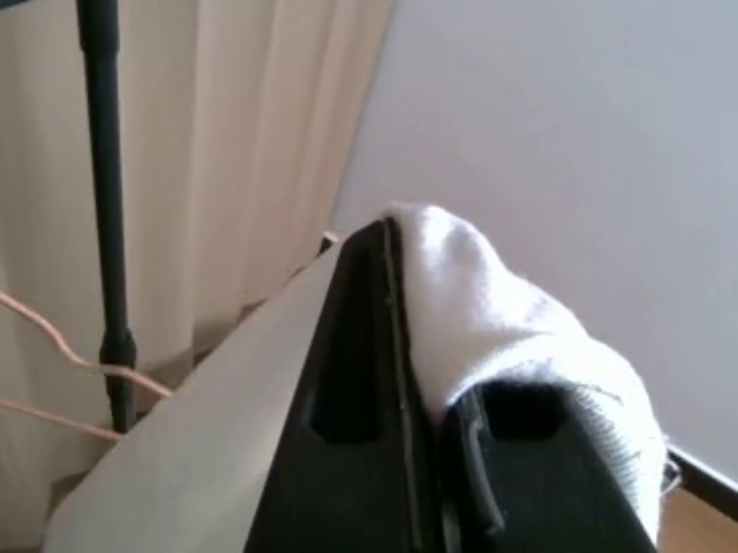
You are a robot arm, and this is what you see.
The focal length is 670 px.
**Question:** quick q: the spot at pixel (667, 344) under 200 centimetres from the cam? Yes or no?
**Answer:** Yes

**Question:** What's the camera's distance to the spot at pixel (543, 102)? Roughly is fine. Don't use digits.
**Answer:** One hundred thirty centimetres

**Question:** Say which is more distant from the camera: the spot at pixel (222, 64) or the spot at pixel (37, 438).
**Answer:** The spot at pixel (37, 438)

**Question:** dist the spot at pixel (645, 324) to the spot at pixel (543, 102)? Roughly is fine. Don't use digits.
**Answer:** Fifty-three centimetres

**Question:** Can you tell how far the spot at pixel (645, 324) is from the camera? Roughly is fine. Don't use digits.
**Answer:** One hundred forty-four centimetres

